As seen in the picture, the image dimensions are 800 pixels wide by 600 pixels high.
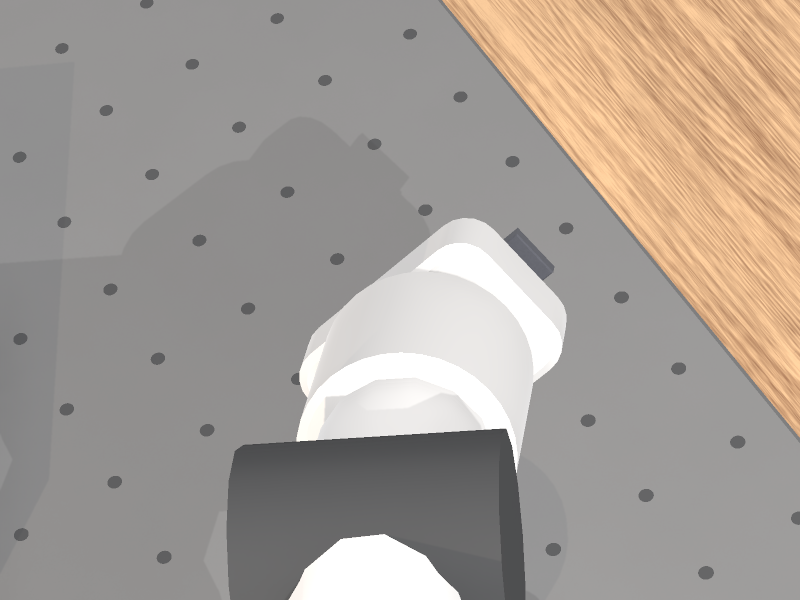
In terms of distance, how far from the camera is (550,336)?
1.213 m

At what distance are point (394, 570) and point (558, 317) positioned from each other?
0.200 meters

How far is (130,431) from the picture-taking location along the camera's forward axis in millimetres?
1396

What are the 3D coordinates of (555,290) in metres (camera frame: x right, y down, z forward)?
(0.060, -0.004, 1.407)

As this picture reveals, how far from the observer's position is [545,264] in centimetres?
123.4

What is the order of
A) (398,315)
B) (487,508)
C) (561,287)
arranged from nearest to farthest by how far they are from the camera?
(487,508) < (398,315) < (561,287)

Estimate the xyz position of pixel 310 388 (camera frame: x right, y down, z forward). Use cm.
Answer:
(-3.0, 3.0, 123.0)

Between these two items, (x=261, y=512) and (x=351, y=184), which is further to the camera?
(x=351, y=184)

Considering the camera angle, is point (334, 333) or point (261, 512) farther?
point (334, 333)

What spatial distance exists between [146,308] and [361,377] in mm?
296

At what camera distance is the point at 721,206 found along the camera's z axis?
86.69 inches

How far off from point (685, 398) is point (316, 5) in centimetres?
25.4

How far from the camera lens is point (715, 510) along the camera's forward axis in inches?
52.73

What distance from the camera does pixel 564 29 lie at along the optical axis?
229.9 cm

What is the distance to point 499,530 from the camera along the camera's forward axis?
1.052 meters

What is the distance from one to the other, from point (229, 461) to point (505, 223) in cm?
14.8

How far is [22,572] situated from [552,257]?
240mm

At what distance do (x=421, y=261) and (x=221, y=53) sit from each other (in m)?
0.310

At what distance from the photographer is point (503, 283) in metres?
1.208

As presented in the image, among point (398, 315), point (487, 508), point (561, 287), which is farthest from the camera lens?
point (561, 287)

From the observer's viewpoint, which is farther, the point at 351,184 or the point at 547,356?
the point at 351,184

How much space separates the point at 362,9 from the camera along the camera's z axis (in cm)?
150.2

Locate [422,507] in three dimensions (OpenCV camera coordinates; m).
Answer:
(0.007, 0.061, 1.058)
